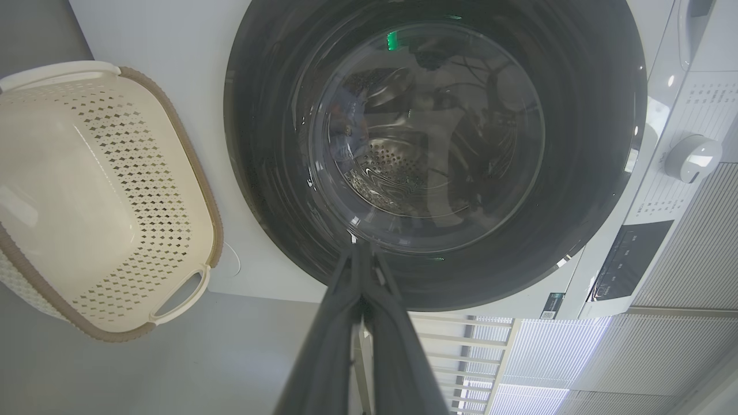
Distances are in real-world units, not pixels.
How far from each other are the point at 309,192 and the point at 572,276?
0.387m

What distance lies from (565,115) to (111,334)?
0.527 metres

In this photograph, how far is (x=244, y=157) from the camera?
0.341 metres

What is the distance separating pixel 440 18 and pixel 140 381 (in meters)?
0.666

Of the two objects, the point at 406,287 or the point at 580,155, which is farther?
the point at 406,287

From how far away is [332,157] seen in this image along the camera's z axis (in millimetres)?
372

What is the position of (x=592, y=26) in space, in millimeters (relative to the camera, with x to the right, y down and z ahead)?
(202, -158, 239)

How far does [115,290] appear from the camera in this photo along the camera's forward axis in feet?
1.168

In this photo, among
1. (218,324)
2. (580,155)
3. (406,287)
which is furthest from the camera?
(218,324)

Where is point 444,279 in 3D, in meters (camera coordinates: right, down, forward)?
(0.106, 0.111, 0.388)

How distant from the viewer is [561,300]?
410 millimetres

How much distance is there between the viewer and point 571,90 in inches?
10.72

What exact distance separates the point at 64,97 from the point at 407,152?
15.88 inches

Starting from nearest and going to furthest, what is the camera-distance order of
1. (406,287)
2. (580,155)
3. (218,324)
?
(580,155) < (406,287) < (218,324)

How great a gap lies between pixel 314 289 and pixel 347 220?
0.581 feet

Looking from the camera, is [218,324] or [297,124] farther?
[218,324]

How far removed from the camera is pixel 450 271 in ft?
1.264

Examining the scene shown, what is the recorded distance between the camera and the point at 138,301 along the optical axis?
0.344m

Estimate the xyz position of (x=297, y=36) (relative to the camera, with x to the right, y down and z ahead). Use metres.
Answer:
(-0.070, -0.163, 0.271)

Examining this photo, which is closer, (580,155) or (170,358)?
(580,155)

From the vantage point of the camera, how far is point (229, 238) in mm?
463

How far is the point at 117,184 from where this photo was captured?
1.292ft

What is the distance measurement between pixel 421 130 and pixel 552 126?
142mm
